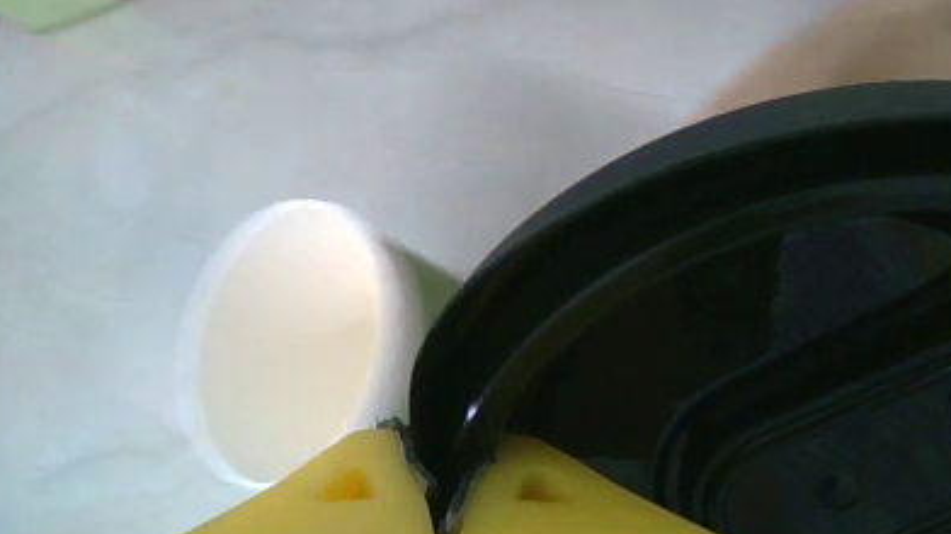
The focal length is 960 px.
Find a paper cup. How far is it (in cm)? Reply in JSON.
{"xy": [311, 314], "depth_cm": 31.2}
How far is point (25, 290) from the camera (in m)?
0.60
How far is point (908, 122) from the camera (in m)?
0.07
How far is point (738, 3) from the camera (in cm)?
35.7
